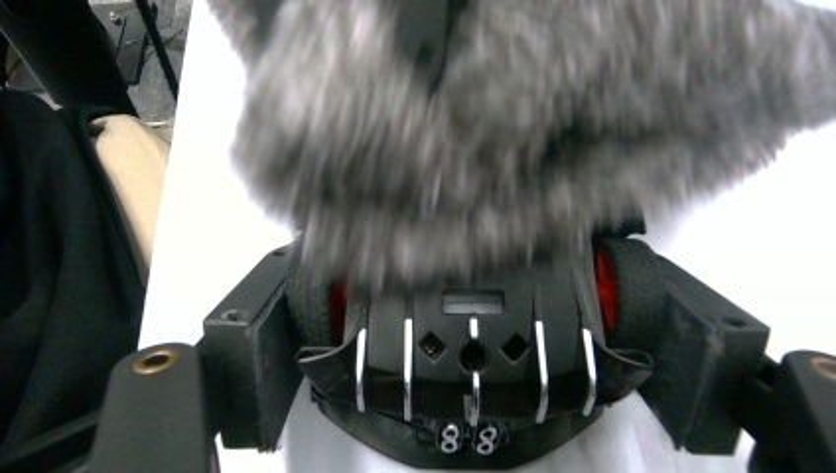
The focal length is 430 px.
Quick check: width of the wheel at <631, 284>? No need to be exact. Tell me briefly.
Answer:
Around 1 cm across.
How long does the wheel at <631, 284> measure from end to end? No need to be exact. Tell me briefly.
Answer:
It's 2 cm long.
what depth is the wheel at <631, 284> at
No need to be exact. Tell me briefly.
Answer:
The camera is 7 cm from the wheel at <631, 284>.
